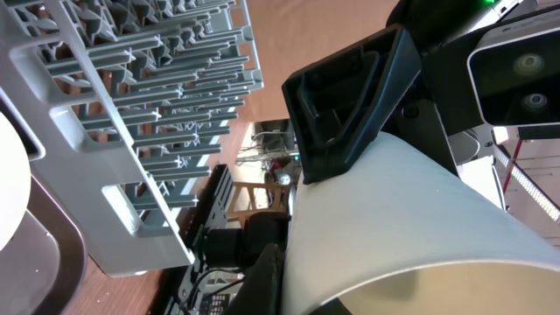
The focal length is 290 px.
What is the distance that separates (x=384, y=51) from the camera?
12.1 centimetres

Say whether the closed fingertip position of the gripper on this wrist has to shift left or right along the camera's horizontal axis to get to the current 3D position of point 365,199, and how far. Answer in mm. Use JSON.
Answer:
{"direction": "right", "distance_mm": 20}

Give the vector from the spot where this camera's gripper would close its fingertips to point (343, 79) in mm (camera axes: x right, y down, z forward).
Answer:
(30, -71, 38)

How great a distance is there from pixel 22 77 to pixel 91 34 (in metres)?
0.14

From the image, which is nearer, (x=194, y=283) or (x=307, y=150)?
(x=307, y=150)

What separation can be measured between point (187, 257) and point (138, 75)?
243 mm

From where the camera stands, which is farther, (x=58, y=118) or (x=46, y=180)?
(x=46, y=180)

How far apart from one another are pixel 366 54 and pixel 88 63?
167mm

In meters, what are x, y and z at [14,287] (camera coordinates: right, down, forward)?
(-0.203, 0.098, 0.214)

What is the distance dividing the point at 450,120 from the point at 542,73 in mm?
42

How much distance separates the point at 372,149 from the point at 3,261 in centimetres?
27.2

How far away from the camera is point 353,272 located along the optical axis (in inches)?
1.91

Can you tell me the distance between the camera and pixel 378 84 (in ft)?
0.35

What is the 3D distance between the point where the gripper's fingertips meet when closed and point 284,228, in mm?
334

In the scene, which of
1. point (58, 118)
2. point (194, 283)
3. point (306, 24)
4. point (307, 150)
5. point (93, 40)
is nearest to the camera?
point (307, 150)

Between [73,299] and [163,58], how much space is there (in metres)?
0.33

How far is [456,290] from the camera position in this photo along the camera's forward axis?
0.09 metres

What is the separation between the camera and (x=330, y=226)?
0.06 m

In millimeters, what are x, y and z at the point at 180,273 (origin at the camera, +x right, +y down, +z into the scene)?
(-143, 162, 397)

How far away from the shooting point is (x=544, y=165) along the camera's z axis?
1968 millimetres

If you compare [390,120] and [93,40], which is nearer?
[390,120]

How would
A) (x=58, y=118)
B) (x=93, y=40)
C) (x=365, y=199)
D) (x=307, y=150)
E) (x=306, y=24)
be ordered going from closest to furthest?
(x=365, y=199), (x=307, y=150), (x=58, y=118), (x=93, y=40), (x=306, y=24)

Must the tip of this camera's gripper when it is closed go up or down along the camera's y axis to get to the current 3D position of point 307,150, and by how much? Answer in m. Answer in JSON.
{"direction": "up", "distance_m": 0.037}

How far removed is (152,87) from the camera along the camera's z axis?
0.37m

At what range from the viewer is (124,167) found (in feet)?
0.71

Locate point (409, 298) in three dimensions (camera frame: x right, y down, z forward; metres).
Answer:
(0.044, 0.049, 0.099)

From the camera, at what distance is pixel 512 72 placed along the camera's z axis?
0.13 metres
